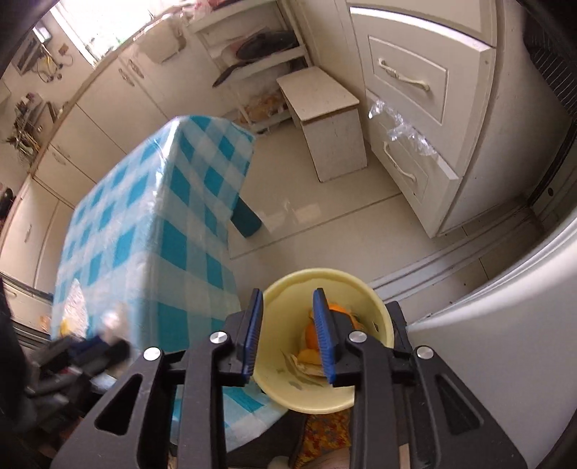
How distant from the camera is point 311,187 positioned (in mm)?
725

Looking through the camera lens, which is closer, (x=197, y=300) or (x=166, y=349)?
(x=166, y=349)

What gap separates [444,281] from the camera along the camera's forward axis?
472 millimetres

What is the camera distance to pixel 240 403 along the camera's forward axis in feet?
0.800

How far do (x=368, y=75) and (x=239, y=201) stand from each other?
1.557ft

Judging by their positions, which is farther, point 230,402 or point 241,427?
point 230,402

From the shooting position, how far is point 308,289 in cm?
35.9

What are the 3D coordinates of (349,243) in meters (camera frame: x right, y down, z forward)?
(0.168, 0.004, 0.604)

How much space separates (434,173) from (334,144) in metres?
0.338

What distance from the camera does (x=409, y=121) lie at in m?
0.325

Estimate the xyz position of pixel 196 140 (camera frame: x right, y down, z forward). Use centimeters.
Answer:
(-20.0, -21.8, 41.5)

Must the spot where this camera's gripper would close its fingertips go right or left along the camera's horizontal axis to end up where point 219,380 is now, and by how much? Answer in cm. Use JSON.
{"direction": "left", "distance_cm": 2.4}

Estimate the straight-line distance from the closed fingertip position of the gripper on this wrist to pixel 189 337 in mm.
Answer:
188

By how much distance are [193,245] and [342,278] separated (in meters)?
0.231

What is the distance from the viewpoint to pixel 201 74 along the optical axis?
776mm

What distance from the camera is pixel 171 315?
0.225 meters

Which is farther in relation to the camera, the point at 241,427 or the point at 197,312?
the point at 197,312

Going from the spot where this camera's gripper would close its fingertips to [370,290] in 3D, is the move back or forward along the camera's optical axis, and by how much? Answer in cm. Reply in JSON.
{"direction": "forward", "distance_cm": 15.6}

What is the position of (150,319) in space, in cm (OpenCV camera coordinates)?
(-14.5, 8.2, 19.1)

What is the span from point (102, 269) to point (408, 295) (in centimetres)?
64.3

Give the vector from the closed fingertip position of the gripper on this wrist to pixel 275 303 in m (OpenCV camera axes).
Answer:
(-0.023, 0.065, 0.225)

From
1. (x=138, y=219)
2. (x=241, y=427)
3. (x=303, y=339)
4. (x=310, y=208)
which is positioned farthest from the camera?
(x=310, y=208)

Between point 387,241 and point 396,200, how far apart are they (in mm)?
142

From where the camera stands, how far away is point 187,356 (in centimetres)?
6.9

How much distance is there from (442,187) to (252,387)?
48.5 centimetres

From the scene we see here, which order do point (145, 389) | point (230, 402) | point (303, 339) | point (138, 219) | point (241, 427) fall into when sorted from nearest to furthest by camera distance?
point (145, 389)
point (241, 427)
point (230, 402)
point (138, 219)
point (303, 339)

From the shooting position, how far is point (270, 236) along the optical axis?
694mm
